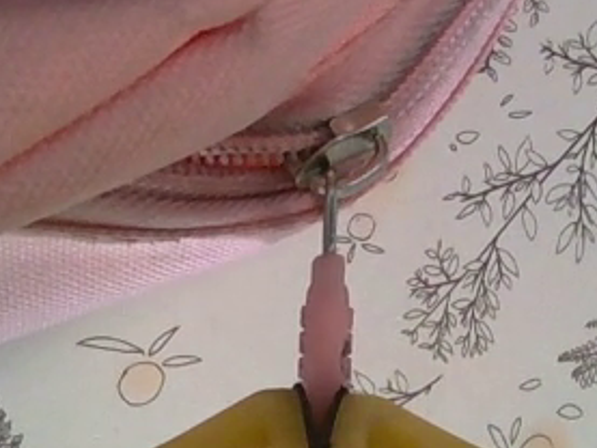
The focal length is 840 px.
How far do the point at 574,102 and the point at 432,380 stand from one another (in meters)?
0.07

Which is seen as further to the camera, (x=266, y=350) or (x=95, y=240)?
(x=266, y=350)

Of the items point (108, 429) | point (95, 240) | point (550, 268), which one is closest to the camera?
point (95, 240)

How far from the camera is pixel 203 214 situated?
5.49 inches

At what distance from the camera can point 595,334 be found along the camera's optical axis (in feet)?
0.63

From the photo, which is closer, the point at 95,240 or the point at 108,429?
the point at 95,240

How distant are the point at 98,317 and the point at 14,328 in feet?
0.06

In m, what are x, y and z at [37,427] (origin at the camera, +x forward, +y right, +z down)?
(0.154, -0.046, 0.036)

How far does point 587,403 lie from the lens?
0.19 m

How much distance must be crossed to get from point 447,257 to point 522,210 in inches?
0.83

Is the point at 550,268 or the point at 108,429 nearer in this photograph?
the point at 108,429

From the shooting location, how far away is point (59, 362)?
0.15 metres

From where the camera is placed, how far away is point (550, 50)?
184 mm

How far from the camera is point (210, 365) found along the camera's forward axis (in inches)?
6.42

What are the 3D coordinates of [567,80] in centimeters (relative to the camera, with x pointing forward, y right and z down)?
(18.6, 6.1, -3.2)

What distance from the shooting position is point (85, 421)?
156 mm

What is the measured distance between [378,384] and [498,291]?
0.03 meters

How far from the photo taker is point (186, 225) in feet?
0.46

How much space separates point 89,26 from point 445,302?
10.4cm

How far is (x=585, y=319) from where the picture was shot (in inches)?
7.47

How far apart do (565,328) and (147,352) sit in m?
0.09

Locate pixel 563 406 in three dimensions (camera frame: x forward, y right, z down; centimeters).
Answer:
(18.9, 5.8, 4.0)

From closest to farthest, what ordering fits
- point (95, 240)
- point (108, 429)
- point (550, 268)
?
point (95, 240) → point (108, 429) → point (550, 268)
